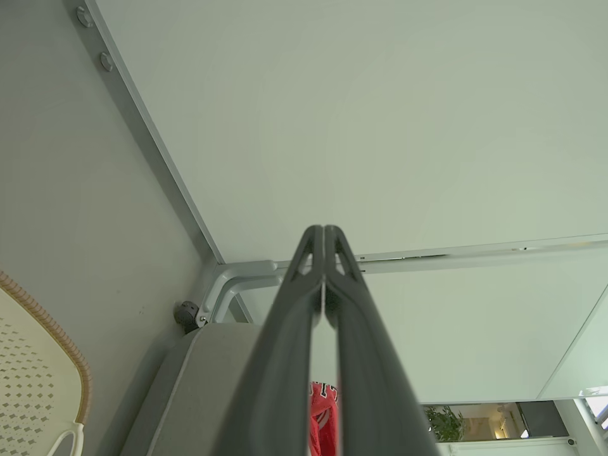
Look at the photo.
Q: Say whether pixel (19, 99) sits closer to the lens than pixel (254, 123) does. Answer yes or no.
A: yes
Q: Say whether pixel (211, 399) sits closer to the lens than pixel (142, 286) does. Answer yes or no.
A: yes
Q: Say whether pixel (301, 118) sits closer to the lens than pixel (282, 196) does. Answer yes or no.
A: yes
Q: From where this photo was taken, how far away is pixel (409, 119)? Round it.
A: 59 cm
